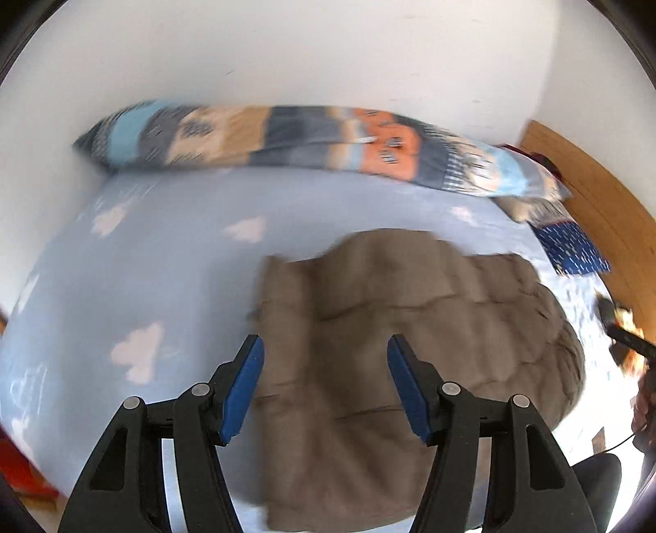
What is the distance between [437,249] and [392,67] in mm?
984

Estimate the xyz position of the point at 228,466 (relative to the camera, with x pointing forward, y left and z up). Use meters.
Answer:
(0.201, 0.107, -0.211)

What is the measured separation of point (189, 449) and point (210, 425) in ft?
0.05

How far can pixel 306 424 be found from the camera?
185 millimetres

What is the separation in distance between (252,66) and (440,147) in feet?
2.62

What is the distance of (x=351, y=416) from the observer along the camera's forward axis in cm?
18.8

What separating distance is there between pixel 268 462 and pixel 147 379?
206 mm

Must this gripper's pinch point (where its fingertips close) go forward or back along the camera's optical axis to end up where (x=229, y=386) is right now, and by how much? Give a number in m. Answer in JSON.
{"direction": "back", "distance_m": 0.055}

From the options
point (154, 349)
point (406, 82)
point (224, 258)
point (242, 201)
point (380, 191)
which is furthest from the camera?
point (406, 82)

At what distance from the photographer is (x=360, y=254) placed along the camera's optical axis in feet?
0.83

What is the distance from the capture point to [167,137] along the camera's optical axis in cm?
50.5

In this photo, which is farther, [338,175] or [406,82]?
[406,82]

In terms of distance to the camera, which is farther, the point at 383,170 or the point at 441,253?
the point at 383,170

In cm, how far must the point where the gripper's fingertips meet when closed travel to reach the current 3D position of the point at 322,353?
10.3

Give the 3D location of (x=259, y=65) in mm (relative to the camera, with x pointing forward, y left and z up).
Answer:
(739, 273, 841)

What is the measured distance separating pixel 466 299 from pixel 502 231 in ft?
1.84

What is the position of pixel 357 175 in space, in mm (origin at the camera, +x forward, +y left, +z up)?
(688, -87, 284)

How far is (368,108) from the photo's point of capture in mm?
925

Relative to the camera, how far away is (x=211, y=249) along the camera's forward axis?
1.360ft

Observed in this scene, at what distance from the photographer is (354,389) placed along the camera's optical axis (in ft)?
0.66

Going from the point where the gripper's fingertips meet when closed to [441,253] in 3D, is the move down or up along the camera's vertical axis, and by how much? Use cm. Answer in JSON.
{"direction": "up", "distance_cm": 5.8}

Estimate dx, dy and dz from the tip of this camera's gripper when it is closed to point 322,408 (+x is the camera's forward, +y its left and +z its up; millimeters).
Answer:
(65, 4, -81)

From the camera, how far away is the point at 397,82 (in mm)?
828

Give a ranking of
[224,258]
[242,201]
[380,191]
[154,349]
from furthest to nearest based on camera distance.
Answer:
[380,191], [242,201], [224,258], [154,349]

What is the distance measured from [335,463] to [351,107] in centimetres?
115.3

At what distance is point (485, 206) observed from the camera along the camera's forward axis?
0.73 m
